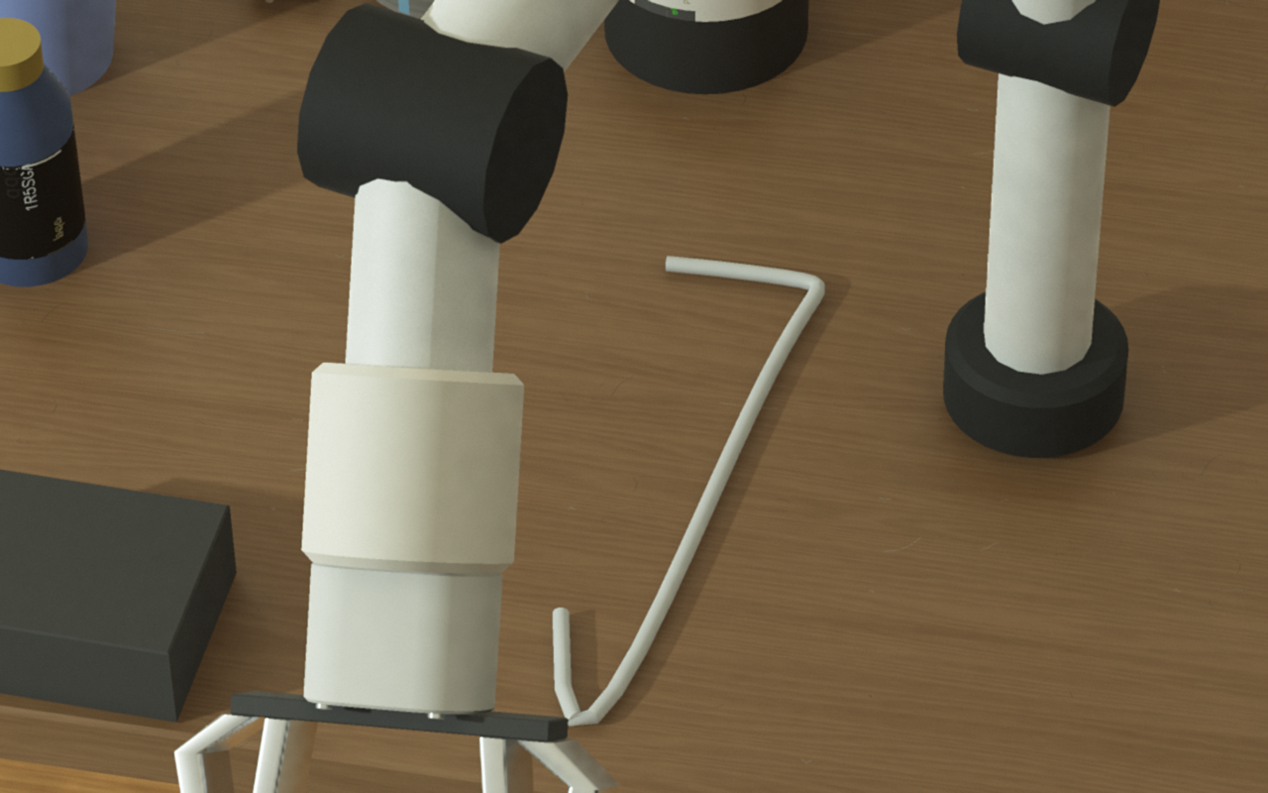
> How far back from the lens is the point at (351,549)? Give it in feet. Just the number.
4.2
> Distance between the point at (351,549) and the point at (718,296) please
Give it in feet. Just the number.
2.0
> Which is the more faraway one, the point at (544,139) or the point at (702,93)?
point at (702,93)
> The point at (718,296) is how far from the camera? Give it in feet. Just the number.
6.1
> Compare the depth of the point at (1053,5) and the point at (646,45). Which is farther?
point at (646,45)
